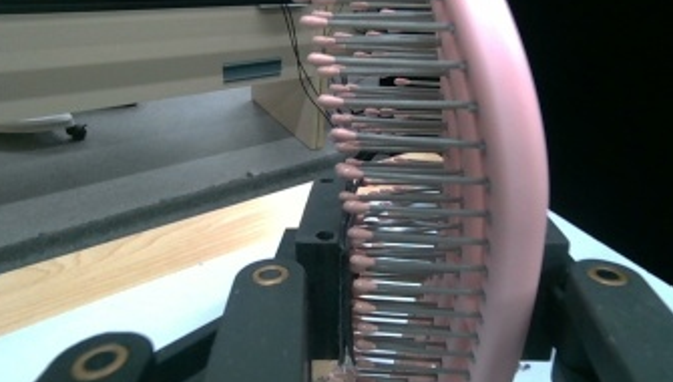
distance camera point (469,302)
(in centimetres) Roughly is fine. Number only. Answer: 8
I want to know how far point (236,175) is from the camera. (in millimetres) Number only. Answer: 1639
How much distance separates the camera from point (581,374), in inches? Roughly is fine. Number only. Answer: 3
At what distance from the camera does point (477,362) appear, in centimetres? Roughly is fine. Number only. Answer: 8
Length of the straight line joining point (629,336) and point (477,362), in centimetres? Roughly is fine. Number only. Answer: 3
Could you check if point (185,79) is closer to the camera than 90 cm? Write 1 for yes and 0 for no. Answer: 0
